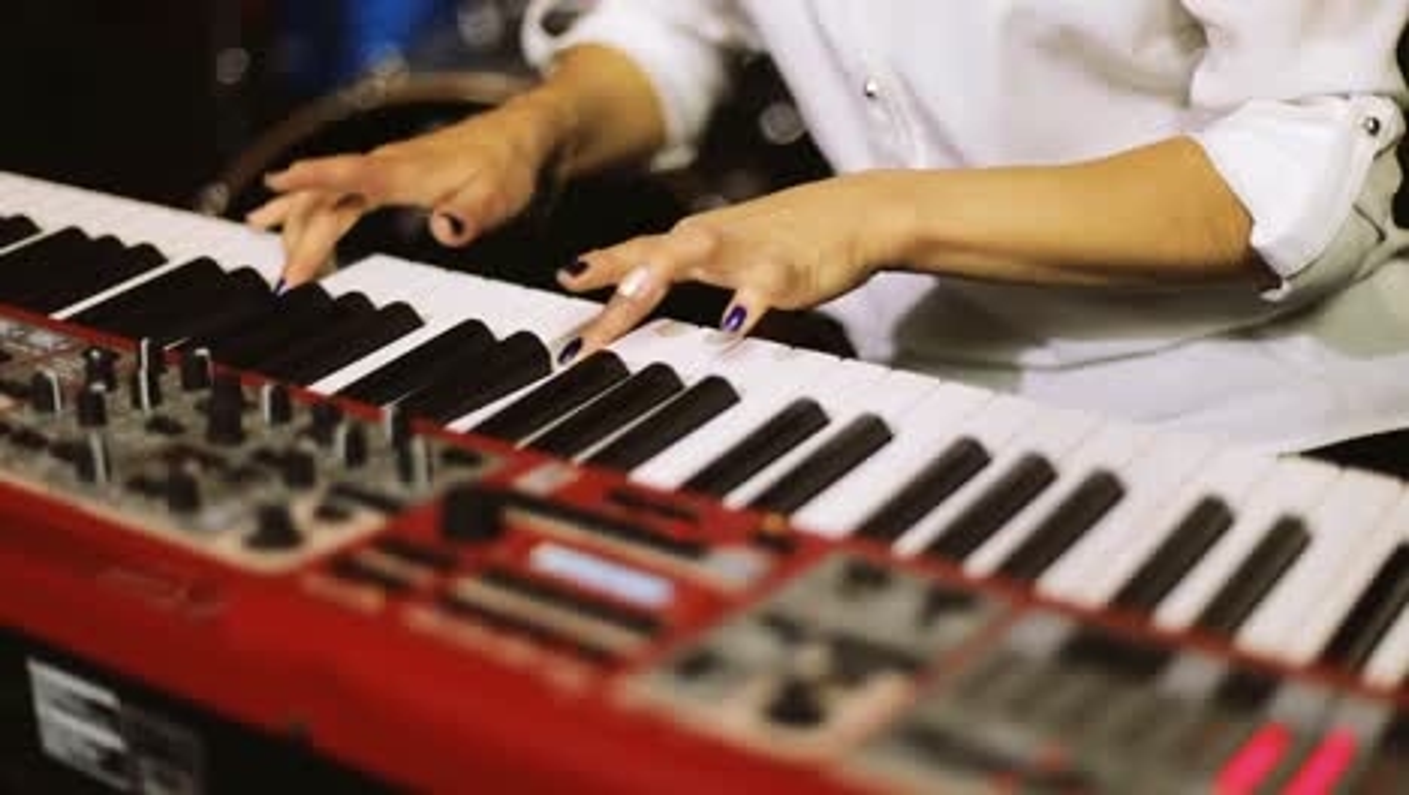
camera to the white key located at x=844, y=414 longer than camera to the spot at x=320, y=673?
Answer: yes
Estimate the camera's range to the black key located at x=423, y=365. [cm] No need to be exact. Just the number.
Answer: 118
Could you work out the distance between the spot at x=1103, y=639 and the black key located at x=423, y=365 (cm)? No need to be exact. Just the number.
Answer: 35
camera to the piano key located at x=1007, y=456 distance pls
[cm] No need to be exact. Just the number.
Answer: 110
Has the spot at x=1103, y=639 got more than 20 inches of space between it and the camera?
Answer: yes
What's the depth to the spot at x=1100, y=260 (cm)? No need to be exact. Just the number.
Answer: 122
